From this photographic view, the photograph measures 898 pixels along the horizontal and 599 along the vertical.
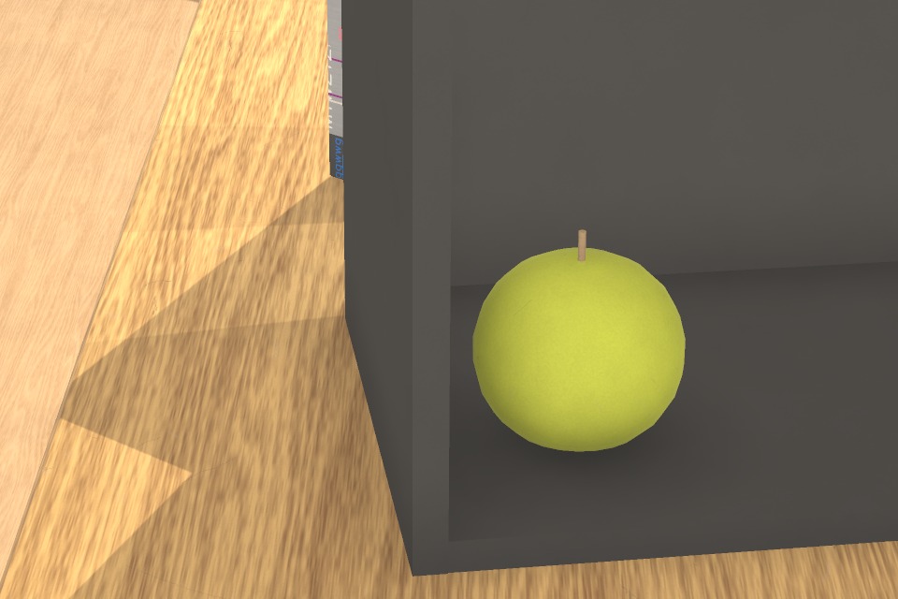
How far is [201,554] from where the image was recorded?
779 millimetres

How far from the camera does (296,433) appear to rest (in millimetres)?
854

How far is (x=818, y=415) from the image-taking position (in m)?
0.845

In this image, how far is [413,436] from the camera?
29.43 inches

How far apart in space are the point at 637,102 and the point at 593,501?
19.3 centimetres

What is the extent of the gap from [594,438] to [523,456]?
31 millimetres

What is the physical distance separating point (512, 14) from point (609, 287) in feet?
0.495

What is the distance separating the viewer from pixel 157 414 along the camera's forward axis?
86.7cm

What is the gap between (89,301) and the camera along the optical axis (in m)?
2.477

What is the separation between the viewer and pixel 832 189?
948 millimetres

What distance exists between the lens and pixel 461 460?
2.668ft

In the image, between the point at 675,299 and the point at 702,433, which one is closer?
the point at 702,433

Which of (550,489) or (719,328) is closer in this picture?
(550,489)

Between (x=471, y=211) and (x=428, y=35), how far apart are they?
0.784 feet

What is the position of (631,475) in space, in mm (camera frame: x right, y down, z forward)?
(60, 58, 805)

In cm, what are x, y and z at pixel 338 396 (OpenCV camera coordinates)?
(-4.0, 3.5, 88.1)

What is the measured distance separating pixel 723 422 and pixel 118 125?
216.5 cm

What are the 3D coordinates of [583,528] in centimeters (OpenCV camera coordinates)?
(4.2, 7.2, 77.3)

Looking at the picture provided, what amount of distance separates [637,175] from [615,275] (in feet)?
0.473

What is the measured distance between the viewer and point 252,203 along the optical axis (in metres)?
1.045
